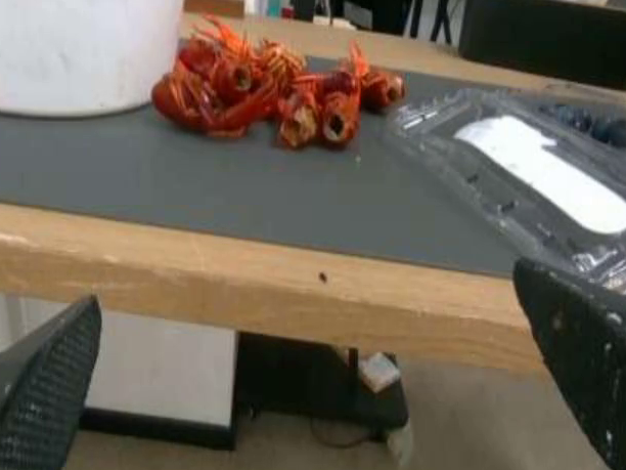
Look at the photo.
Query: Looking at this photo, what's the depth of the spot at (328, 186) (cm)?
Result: 32.0 centimeters
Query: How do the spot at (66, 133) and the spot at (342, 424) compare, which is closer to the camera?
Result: The spot at (66, 133)
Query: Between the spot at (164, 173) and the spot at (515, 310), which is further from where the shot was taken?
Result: The spot at (164, 173)
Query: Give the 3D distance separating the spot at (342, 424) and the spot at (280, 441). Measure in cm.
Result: 17.2 centimeters
